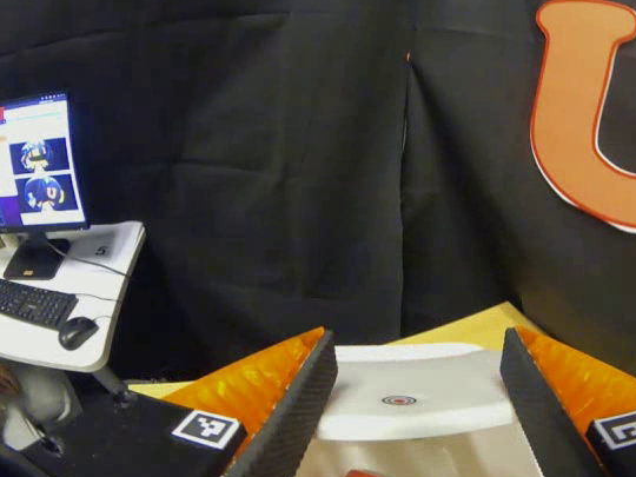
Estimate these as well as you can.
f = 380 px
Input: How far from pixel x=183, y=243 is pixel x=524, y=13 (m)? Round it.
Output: About 0.91 m.
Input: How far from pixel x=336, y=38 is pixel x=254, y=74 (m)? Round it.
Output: About 0.17 m.
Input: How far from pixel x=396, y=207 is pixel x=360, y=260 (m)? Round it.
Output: About 0.18 m.
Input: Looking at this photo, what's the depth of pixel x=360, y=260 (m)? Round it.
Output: About 0.87 m.
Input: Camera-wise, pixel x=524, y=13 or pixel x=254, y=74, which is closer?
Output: Pixel x=524, y=13.
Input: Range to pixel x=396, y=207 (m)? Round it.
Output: About 0.77 m.
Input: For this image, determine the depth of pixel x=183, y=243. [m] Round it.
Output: About 0.93 m.
